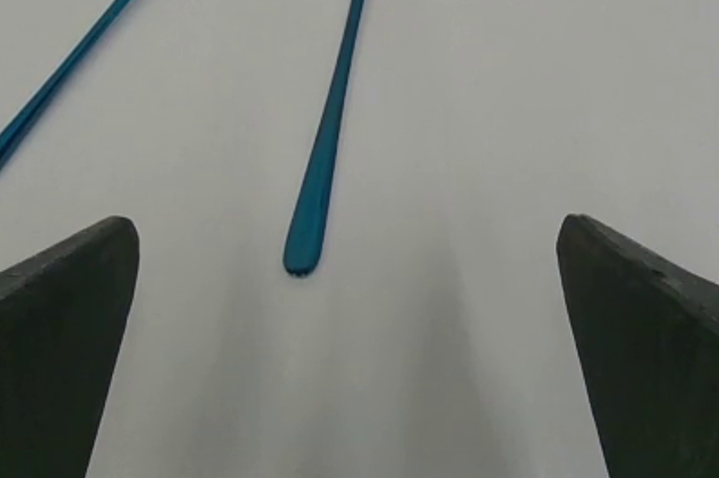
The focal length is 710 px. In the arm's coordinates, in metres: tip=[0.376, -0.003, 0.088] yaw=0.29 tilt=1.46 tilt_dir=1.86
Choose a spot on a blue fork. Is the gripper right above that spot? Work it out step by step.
Blue fork: at (29, 116)
Where the gripper would land: (343, 342)
Error right in the picture ≈ -0.108 m
Error up in the picture ≈ 0.074 m
Picture right, in the arm's axes = (cos(yaw), sin(yaw)) = (cos(0.29), sin(0.29)) = (0.958, 0.286)
Picture up, in the arm's axes = (-sin(yaw), cos(yaw)) = (-0.286, 0.958)
Move = error right × picture right + error up × picture up = -0.108 × (0.958, 0.286) + 0.074 × (-0.286, 0.958) = (-0.125, 0.040) m
New position = tip + move = (0.376, -0.003) + (-0.125, 0.040) = (0.251, 0.037) m
Distance to move = √((-0.125)² + 0.040²) = 0.131 m
Lined up (within 0.02 m)? 0.131 ≥ 0.02, so no
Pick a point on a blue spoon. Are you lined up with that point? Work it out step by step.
Blue spoon: at (352, 24)
Where the gripper would land: (343, 342)
Error right in the picture ≈ 0.001 m
Error up in the picture ≈ 0.118 m
Picture right, in the arm's axes = (cos(yaw), sin(yaw)) = (cos(0.29), sin(0.29)) = (0.958, 0.286)
Picture up, in the arm's axes = (-sin(yaw), cos(yaw)) = (-0.286, 0.958)
Move = error right × picture right + error up × picture up = 0.001 × (0.958, 0.286) + 0.118 × (-0.286, 0.958) = (-0.033, 0.113) m
New position = tip + move = (0.376, -0.003) + (-0.033, 0.113) = (0.343, 0.110) m
Distance to move = √((-0.033)² + 0.113²) = 0.118 m
Lined up (within 0.02 m)? 0.118 ≥ 0.02, so no
